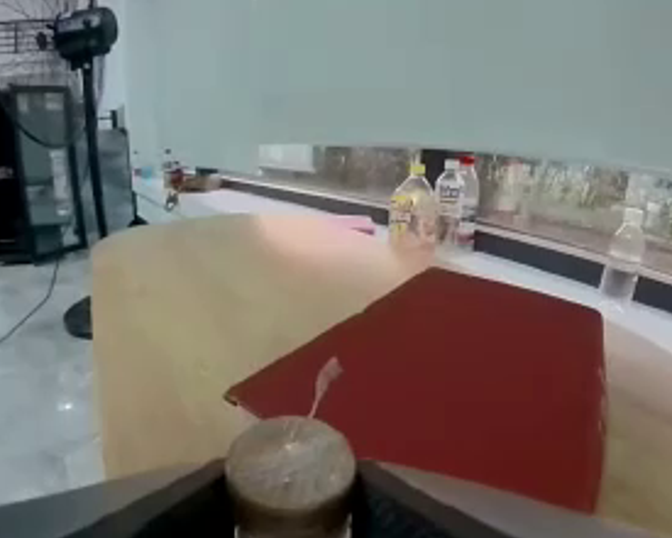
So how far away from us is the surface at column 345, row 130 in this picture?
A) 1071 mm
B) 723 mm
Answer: A
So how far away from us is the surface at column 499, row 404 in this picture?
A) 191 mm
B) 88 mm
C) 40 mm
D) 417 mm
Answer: A
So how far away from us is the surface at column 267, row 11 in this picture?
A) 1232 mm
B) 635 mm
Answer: A
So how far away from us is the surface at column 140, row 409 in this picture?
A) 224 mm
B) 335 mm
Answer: A
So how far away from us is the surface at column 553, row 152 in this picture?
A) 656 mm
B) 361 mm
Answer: A
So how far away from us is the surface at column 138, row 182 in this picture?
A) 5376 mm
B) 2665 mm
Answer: B
